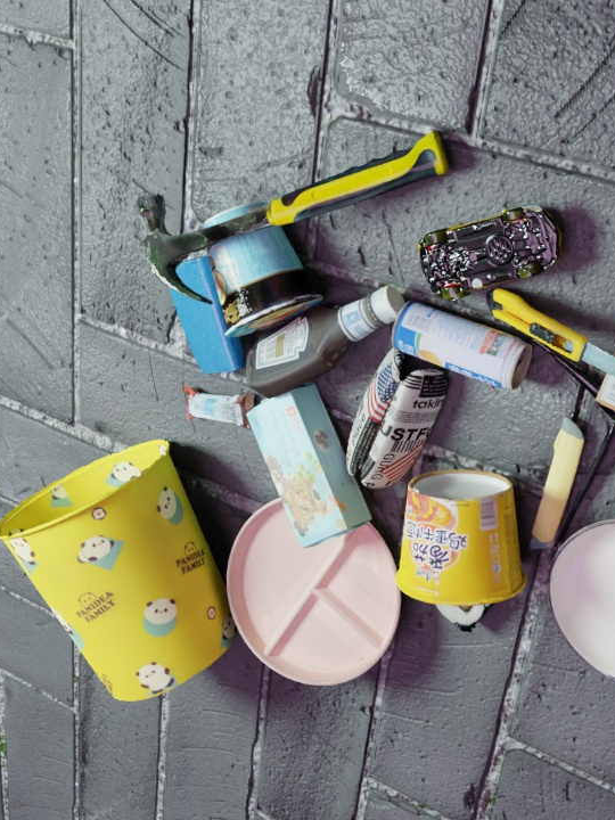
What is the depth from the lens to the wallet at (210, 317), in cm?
118.4
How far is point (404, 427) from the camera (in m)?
1.092
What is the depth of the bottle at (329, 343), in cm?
111.8
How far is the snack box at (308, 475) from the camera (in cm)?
118.3
